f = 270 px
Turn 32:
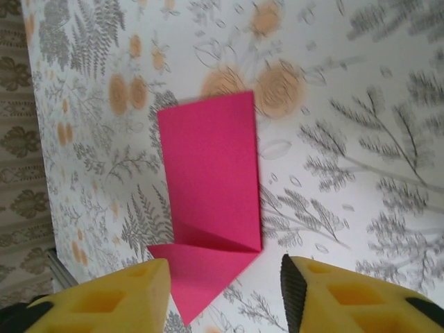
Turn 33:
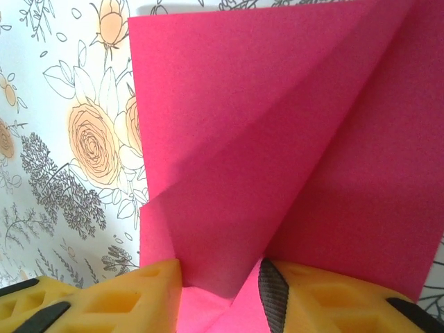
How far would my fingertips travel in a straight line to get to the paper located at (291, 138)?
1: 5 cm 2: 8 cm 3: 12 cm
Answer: 1
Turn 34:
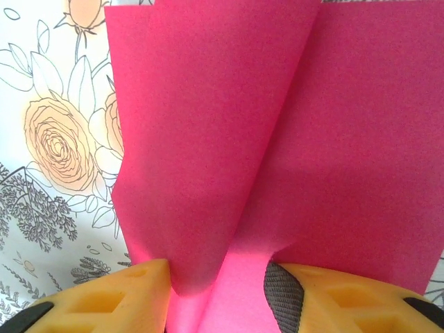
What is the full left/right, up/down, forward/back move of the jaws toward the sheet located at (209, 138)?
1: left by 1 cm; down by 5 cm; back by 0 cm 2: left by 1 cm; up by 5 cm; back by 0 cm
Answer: 2
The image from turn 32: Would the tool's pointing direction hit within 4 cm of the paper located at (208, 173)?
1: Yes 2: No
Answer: 1
